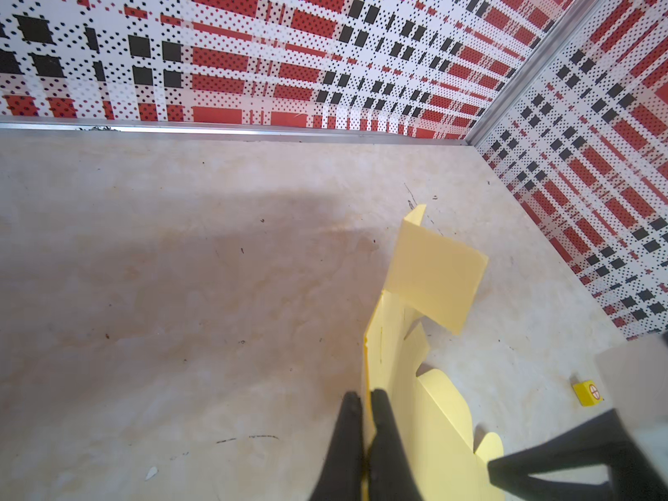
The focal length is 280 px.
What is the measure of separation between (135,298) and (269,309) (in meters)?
0.114

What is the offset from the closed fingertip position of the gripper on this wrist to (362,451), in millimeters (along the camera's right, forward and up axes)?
(-2, -23, 3)

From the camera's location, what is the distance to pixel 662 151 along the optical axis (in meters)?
0.488

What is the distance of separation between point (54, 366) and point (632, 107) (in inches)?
36.60

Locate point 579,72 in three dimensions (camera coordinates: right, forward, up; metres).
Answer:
(0.549, 0.569, 0.372)

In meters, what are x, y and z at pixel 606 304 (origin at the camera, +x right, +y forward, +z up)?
(0.651, 0.606, -0.120)

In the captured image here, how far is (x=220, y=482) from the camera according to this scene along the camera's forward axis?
0.732ft

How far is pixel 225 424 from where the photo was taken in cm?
24.2

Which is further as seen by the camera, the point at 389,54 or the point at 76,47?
the point at 389,54

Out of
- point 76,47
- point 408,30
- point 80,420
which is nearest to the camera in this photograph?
point 80,420

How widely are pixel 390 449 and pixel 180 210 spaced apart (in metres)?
0.325

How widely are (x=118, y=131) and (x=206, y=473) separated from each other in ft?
1.164

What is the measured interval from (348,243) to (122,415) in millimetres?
269

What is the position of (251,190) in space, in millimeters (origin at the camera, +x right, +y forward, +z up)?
(-103, 376, 72)

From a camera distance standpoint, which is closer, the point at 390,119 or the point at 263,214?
the point at 263,214

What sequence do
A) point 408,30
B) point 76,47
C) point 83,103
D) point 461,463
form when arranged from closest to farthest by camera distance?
point 461,463
point 76,47
point 83,103
point 408,30

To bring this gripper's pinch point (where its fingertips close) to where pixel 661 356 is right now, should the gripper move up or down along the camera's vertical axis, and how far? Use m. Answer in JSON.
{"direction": "up", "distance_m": 0.020}

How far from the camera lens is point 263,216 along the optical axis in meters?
0.362

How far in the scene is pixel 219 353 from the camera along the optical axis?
267 millimetres

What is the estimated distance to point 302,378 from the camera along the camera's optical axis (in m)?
0.279

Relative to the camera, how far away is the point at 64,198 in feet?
0.955

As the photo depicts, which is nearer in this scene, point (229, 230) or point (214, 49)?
point (229, 230)

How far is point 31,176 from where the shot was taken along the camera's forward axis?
29.1 cm

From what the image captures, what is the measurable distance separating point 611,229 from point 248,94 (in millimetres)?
789

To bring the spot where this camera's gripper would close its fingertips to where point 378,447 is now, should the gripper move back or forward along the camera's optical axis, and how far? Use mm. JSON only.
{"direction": "back", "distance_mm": 25}

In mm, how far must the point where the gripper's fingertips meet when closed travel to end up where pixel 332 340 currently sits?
220

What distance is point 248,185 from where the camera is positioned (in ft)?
1.244
